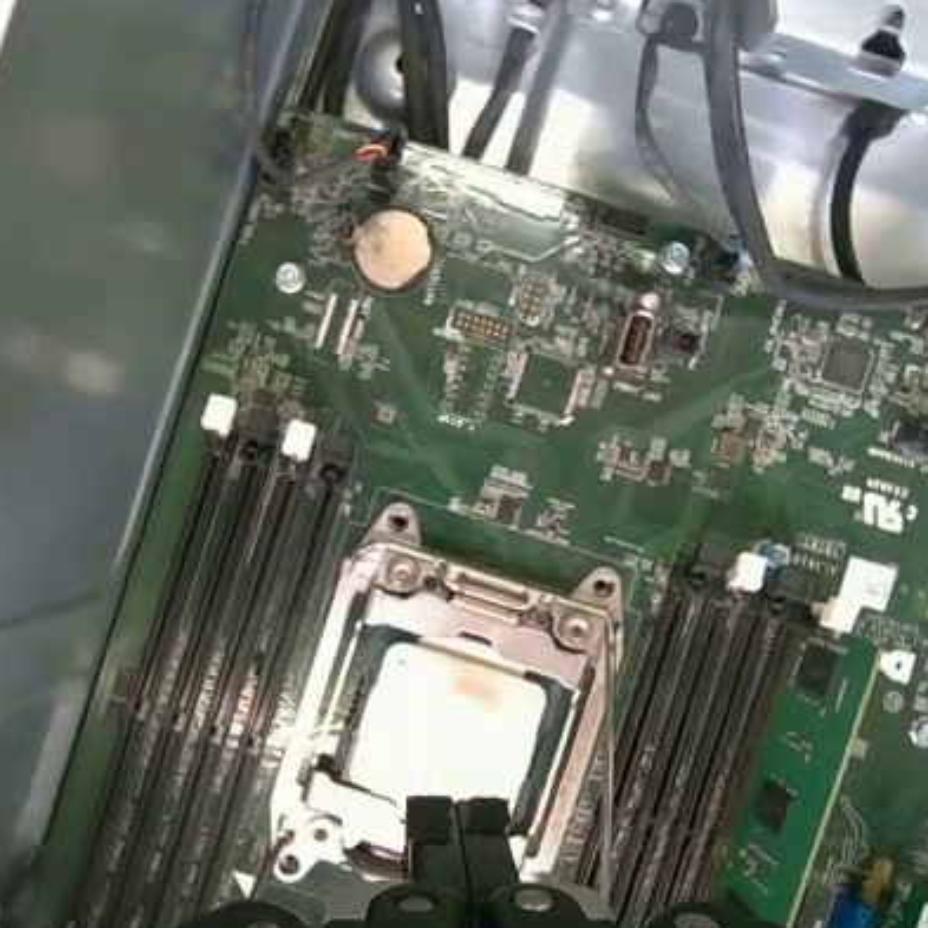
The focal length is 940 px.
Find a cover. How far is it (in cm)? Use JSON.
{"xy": [480, 593], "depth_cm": 23.8}
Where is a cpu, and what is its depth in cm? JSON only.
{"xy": [447, 723], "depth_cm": 23.5}
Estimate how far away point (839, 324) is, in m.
0.245
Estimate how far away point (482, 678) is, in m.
0.236
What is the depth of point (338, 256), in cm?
24.6
